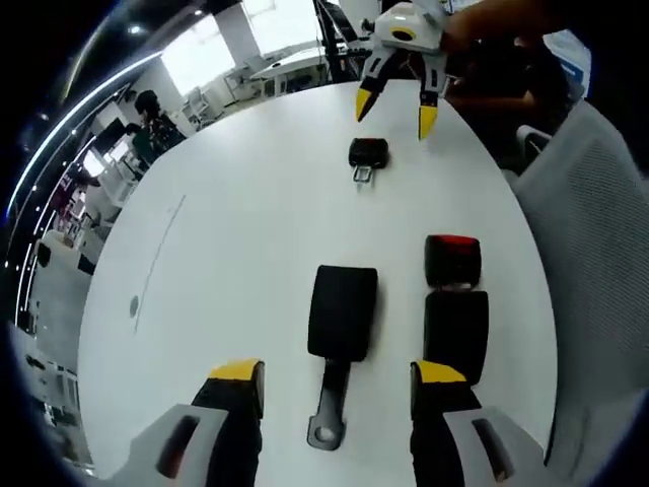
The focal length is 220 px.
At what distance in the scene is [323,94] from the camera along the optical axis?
47.3cm

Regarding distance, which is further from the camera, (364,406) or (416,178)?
(416,178)

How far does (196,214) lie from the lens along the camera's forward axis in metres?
0.320

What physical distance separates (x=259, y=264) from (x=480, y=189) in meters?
0.292

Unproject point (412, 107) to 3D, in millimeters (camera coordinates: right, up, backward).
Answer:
(170, 319, -355)

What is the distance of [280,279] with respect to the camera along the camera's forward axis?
0.727 feet

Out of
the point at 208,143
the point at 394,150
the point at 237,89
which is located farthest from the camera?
the point at 237,89

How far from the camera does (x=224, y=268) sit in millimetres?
246

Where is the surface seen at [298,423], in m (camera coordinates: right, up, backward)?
(-0.030, -0.150, -0.148)

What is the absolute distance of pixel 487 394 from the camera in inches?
4.83

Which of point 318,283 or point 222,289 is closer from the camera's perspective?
point 318,283

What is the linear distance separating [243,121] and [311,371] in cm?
65.3

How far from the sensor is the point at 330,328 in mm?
160

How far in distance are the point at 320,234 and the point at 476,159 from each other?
0.851 feet

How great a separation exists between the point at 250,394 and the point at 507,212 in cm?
30.2

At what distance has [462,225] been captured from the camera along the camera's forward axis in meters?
0.204

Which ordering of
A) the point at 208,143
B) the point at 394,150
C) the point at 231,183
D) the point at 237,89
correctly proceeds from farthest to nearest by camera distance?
the point at 237,89 > the point at 208,143 > the point at 231,183 > the point at 394,150

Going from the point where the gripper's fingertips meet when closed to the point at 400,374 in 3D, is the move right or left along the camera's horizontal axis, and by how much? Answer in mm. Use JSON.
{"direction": "right", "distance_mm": 53}

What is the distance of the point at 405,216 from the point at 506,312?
5.92 inches

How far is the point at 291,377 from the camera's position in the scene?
0.562ft

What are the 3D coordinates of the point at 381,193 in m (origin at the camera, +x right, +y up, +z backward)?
(0.059, 0.076, -0.248)

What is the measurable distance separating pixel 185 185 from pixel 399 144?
45.9cm

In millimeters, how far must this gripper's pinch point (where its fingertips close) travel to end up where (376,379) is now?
69

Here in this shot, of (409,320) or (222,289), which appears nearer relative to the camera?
(409,320)

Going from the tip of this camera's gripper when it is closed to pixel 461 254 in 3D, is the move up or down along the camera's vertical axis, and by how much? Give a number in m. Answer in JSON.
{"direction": "up", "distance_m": 0.061}

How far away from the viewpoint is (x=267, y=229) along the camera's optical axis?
0.850ft

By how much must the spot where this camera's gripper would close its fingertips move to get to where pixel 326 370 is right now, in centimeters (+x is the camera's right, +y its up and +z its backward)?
(-0.9, -3.8, -4.9)
